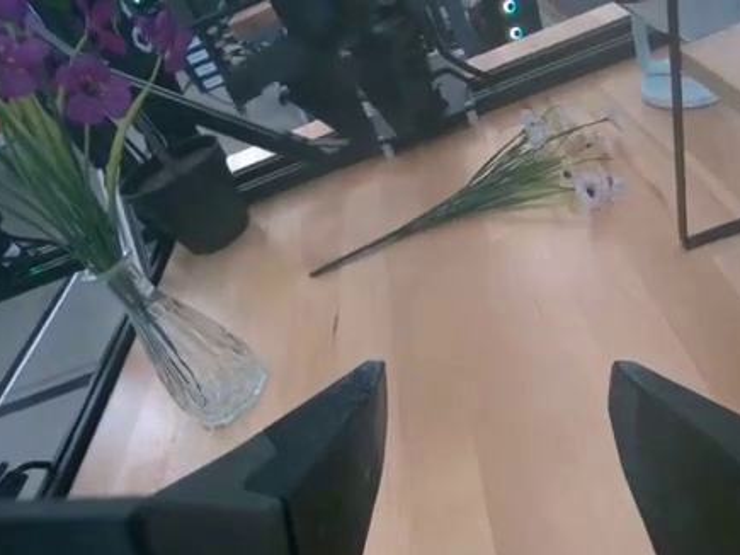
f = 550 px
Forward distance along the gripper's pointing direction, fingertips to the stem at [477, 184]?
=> 17.4 inches
